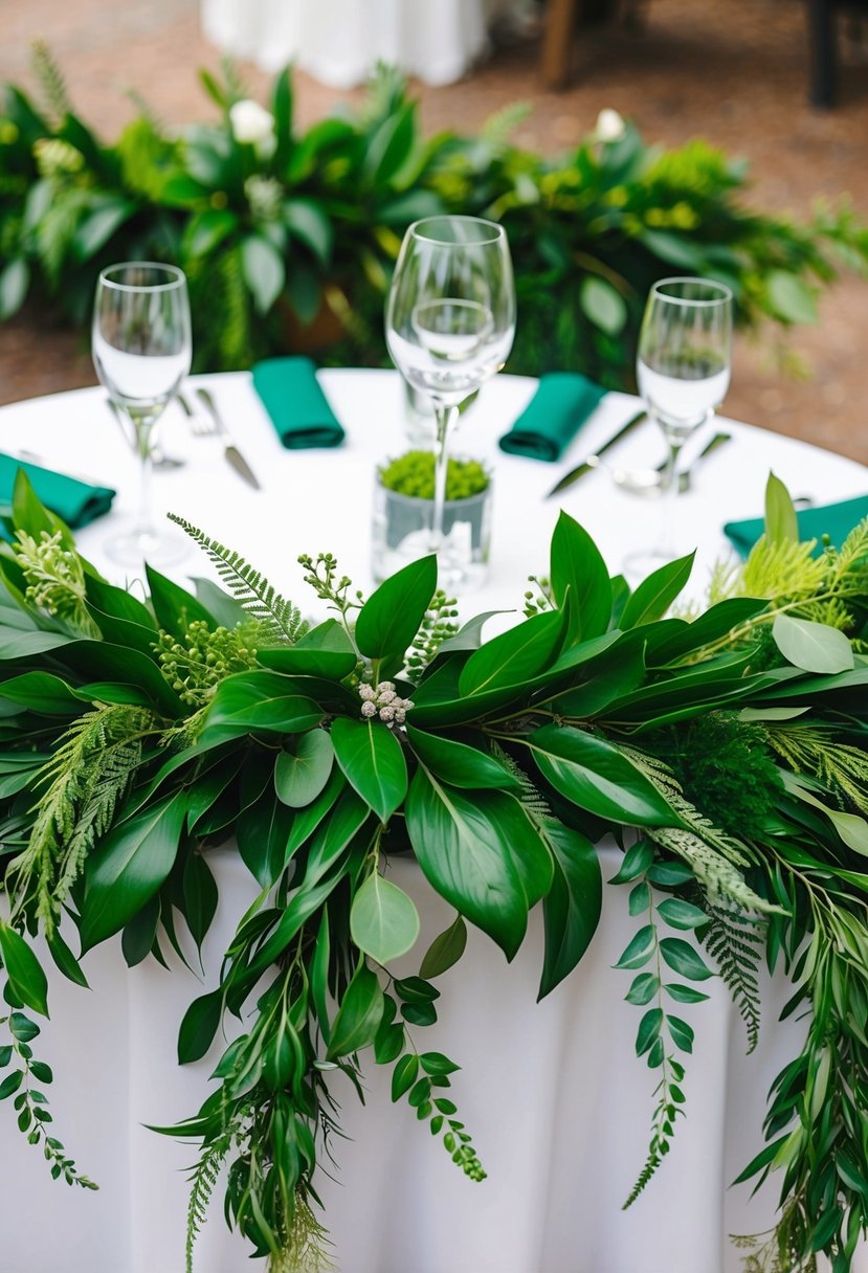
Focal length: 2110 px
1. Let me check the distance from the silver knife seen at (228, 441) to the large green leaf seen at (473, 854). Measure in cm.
about 55.5 cm
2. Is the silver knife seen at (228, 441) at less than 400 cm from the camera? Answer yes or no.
yes
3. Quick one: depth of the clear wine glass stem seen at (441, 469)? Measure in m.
about 1.307 m
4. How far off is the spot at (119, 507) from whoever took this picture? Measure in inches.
about 55.9 in
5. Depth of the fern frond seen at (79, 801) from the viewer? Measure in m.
about 1.064 m
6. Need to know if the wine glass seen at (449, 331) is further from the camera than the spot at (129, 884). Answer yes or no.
yes
